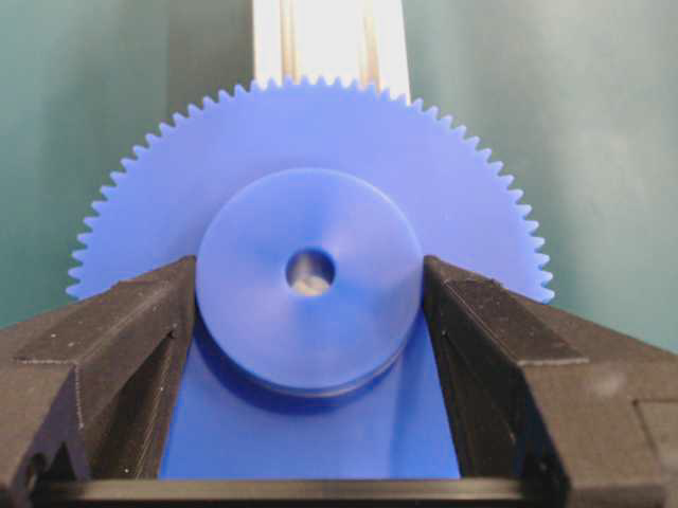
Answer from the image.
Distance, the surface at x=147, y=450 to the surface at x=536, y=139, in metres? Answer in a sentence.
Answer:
The straight-line distance between the surface at x=147, y=450 and the surface at x=536, y=139 is 0.140 metres.
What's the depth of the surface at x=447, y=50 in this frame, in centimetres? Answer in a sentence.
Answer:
Along the camera's viewing axis, the surface at x=447, y=50 is 20.7 centimetres out.
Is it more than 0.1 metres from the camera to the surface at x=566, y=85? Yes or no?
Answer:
yes
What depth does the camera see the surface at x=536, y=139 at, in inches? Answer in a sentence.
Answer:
The z-distance from the camera to the surface at x=536, y=139 is 7.8 inches.
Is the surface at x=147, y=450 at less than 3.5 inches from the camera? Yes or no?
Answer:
no
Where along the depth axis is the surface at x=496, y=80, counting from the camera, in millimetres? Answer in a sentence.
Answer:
The camera is separated from the surface at x=496, y=80 by 203 millimetres.
